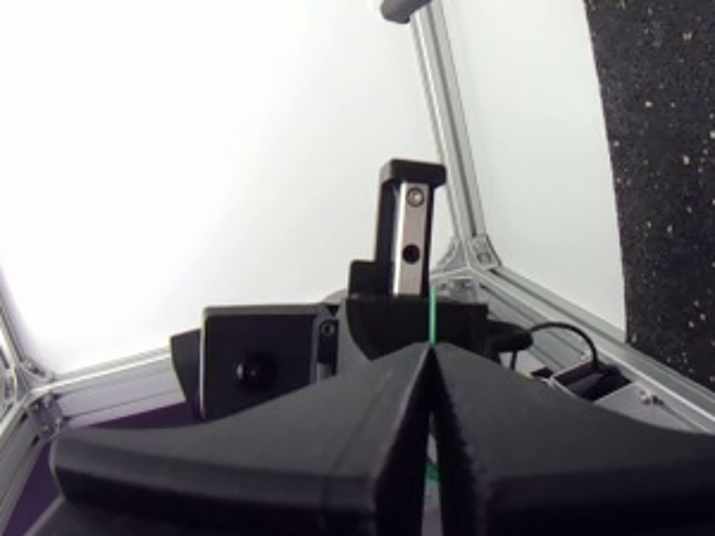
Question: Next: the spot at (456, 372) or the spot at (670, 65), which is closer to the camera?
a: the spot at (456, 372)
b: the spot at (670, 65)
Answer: a

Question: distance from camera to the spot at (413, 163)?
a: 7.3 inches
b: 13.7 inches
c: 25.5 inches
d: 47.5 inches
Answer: a

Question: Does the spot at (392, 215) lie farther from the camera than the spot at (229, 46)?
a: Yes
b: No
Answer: b

